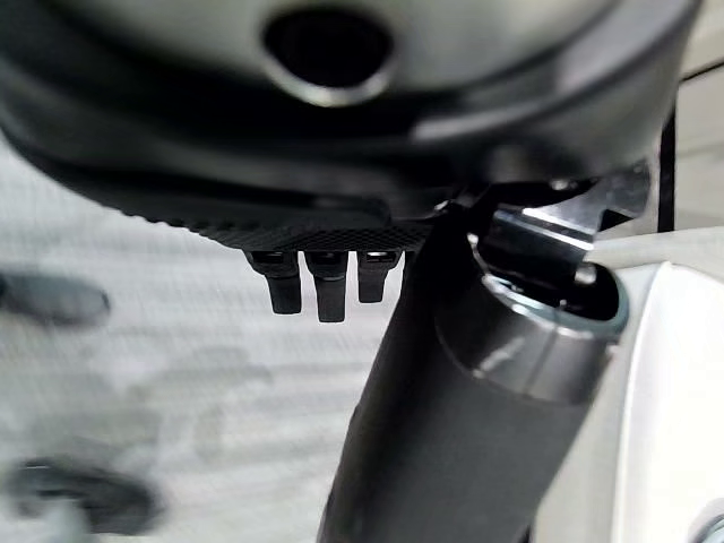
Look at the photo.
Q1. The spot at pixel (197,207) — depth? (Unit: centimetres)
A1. 6.1cm

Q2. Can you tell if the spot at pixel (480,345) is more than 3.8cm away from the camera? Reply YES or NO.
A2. YES

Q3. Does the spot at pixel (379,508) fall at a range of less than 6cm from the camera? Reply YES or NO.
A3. NO

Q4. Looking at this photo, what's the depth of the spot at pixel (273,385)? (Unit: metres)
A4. 0.616m

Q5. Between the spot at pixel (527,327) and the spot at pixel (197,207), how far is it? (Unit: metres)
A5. 0.063m

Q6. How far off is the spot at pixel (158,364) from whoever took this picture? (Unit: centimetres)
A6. 54.7cm

